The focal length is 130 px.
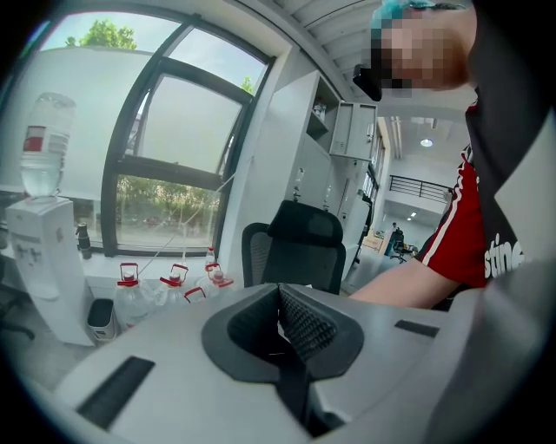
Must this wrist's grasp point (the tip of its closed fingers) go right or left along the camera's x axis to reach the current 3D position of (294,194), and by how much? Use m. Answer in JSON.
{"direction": "right", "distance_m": 0.066}

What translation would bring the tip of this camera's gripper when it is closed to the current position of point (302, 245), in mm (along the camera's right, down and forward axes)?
(105, 76, 496)

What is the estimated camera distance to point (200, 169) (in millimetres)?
941

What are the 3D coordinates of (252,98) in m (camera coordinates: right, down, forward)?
(-0.252, -1.150, 0.984)

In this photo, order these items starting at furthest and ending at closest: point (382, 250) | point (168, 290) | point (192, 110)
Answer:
point (382, 250)
point (192, 110)
point (168, 290)

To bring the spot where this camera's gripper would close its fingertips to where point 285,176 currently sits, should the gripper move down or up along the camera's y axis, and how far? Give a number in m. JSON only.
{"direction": "up", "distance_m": 0.253}

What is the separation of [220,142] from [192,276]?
115.5cm

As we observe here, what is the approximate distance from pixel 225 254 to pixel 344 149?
1193 millimetres

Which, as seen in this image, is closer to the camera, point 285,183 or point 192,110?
point 285,183

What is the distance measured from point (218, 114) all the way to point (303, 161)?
0.992 metres

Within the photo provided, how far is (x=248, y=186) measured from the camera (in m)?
0.871

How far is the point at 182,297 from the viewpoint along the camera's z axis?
582 millimetres

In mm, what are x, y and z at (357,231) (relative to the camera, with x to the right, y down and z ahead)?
(949, 152, 1449)

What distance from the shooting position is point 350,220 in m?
1.263

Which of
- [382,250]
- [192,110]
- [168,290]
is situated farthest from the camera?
[382,250]

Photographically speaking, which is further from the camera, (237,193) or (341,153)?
(237,193)

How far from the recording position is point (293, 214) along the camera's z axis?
1.801ft

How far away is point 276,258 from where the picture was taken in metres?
0.590

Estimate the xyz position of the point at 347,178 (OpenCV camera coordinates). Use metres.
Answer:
(0.560, -0.333, 0.987)

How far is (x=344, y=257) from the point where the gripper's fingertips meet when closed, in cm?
66.8

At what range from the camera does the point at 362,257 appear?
123.81 inches

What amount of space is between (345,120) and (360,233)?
4.424 ft

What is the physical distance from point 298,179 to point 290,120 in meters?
0.354

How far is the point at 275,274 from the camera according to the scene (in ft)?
1.895

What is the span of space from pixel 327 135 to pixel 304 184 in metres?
0.456

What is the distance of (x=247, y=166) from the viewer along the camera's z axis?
3.039ft

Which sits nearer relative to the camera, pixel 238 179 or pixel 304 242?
pixel 304 242
